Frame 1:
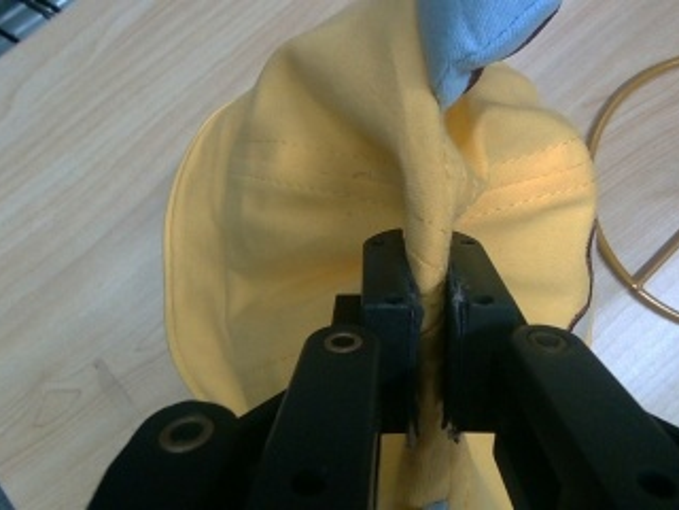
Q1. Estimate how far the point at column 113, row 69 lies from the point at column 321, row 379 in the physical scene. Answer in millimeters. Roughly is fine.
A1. 292 mm

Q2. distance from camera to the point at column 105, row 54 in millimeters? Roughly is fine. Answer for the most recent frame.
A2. 290 mm

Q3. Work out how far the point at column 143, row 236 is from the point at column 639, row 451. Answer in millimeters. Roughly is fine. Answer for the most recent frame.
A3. 271 mm

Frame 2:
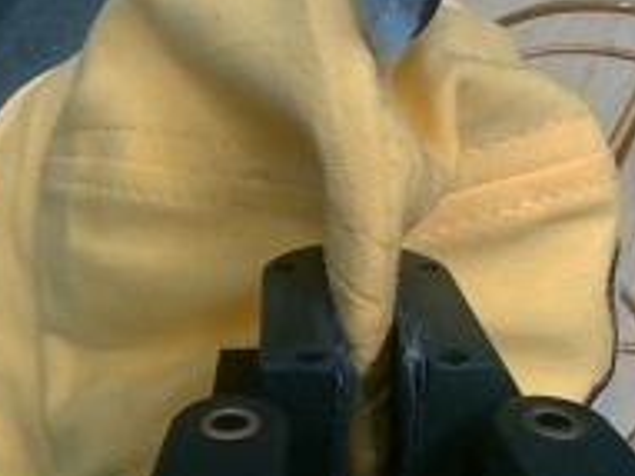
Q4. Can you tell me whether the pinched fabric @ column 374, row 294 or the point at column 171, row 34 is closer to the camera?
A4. The pinched fabric @ column 374, row 294

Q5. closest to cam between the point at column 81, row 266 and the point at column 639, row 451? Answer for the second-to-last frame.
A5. The point at column 639, row 451

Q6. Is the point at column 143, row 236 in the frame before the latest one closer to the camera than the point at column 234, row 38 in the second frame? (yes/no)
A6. No

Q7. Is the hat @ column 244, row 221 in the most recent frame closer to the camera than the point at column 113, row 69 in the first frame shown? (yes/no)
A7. Yes

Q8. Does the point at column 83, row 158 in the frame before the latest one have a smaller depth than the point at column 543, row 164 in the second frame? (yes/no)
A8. No

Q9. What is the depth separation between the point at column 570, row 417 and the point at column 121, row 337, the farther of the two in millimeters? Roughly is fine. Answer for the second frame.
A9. 72 mm

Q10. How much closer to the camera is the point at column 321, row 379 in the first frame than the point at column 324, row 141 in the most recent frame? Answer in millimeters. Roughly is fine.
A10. 29 mm

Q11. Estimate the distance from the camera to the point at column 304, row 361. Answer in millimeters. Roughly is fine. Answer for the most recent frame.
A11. 82 mm

